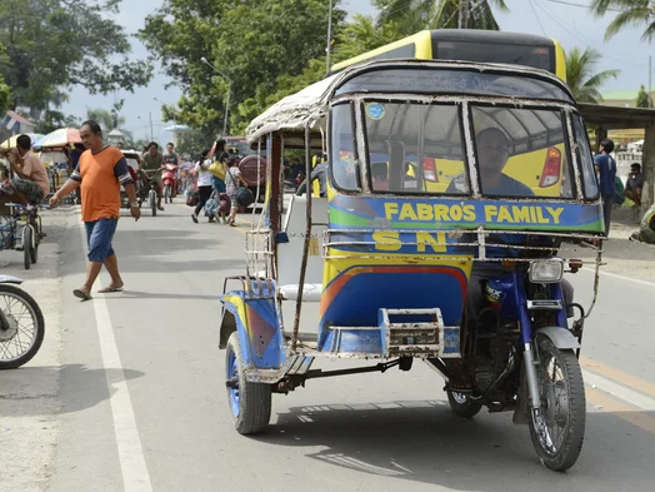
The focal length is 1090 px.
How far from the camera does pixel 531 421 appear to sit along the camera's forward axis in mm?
5947

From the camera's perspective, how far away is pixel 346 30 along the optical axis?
141 ft

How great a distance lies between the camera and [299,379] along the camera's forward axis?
21.1ft

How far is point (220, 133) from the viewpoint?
231 ft

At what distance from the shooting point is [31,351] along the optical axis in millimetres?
8881

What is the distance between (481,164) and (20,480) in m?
3.06

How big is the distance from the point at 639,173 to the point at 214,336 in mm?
20225

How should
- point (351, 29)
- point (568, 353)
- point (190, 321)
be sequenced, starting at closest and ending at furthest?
point (568, 353) → point (190, 321) → point (351, 29)

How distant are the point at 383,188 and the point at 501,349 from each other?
1196 mm

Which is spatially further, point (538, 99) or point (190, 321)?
point (190, 321)

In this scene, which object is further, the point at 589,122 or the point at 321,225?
the point at 589,122

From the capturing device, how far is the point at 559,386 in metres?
5.79

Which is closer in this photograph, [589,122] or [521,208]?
[521,208]

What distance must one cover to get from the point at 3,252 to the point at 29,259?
2569 millimetres

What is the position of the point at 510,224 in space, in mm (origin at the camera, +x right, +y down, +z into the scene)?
(1004, -116, 5959)

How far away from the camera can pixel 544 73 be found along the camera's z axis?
20.9ft

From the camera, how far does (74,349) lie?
9693 millimetres

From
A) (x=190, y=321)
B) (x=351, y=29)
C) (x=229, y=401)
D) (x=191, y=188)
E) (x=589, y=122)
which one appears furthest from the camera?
(x=351, y=29)

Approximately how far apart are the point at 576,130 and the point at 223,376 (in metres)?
3.57

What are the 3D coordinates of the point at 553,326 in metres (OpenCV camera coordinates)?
(1.24, 0.44, 5.98)

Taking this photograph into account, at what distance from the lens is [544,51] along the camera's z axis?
44.6 feet

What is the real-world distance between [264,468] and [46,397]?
98.0 inches

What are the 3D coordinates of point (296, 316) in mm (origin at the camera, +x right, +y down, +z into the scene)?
(-170, 389, 6048)
